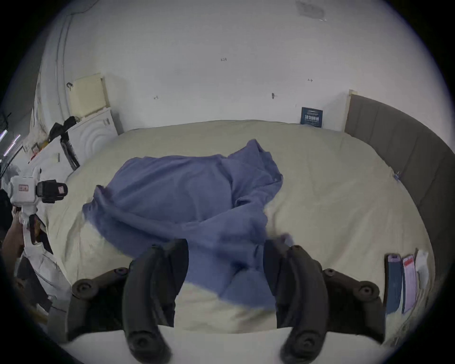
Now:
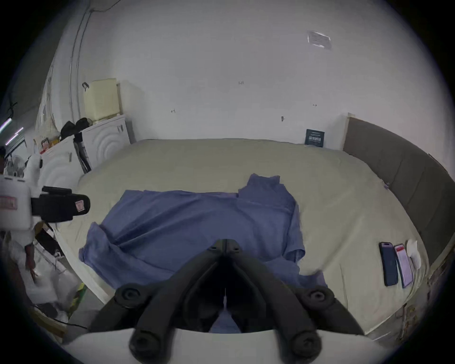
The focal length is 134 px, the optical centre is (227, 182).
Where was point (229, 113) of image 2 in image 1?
[213, 93]
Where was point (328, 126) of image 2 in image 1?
[327, 104]
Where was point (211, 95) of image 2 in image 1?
[193, 76]
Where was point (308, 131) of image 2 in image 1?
[303, 109]
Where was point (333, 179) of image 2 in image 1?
[330, 164]
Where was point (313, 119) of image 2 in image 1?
[309, 96]
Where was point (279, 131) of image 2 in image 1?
[270, 110]
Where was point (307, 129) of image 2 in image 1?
[303, 107]
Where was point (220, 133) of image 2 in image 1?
[205, 115]
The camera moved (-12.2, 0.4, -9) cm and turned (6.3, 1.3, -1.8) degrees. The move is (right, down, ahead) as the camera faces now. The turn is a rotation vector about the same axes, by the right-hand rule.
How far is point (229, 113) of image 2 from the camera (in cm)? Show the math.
Match in image 1: (213, 93)
Lens distortion: too large to triangulate
Depth ≈ 102.2 cm
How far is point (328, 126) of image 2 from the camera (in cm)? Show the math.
Match in image 1: (327, 104)
Lens distortion: too large to triangulate
Depth ≈ 87.6 cm
